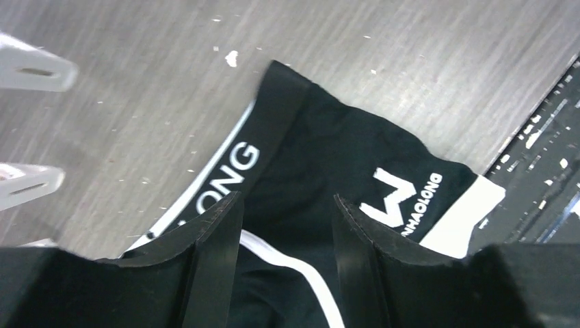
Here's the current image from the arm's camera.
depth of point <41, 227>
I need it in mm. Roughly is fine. 214
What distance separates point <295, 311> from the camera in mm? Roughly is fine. 216
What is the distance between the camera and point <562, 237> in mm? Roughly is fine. 210
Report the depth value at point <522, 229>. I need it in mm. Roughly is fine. 212
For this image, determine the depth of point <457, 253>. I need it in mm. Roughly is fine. 214
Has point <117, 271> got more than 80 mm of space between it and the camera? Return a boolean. false
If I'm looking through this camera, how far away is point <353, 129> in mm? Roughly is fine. 199
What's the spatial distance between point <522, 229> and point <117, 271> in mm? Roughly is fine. 259
